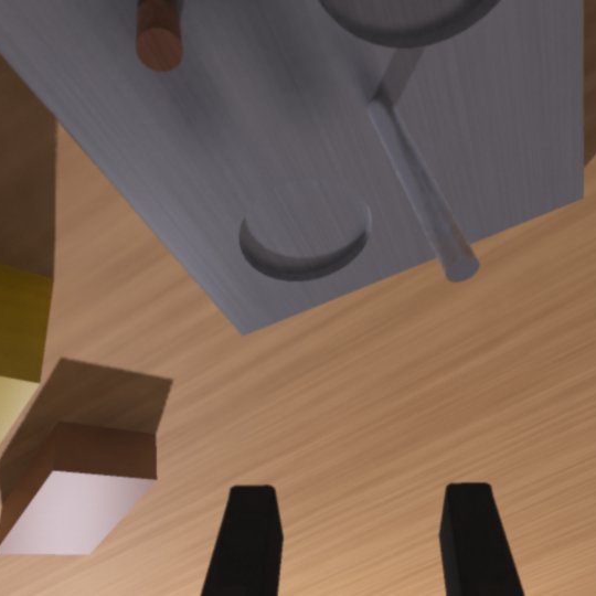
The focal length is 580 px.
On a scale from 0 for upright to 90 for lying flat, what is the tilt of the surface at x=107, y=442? 0 deg.
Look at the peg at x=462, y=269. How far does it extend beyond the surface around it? 52 mm.
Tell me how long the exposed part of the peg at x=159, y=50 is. 12 mm.
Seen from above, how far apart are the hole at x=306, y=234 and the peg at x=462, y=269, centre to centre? 39 mm.
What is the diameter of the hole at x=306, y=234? 35 mm.
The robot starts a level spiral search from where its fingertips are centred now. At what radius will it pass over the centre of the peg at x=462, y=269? 45 mm.
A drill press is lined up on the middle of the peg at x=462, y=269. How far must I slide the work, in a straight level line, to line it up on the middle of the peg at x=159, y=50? 49 mm.
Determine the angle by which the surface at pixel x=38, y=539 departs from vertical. 90 deg.
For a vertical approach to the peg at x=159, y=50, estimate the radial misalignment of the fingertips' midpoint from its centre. 66 mm.
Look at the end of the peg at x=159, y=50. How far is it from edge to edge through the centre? 8 mm.
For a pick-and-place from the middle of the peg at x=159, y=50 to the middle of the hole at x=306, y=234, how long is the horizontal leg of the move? 62 mm.
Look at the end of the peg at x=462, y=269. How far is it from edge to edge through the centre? 6 mm.
